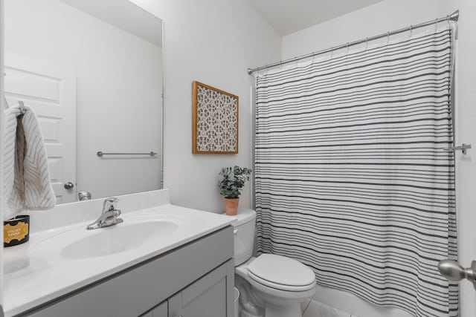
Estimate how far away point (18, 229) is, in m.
0.70
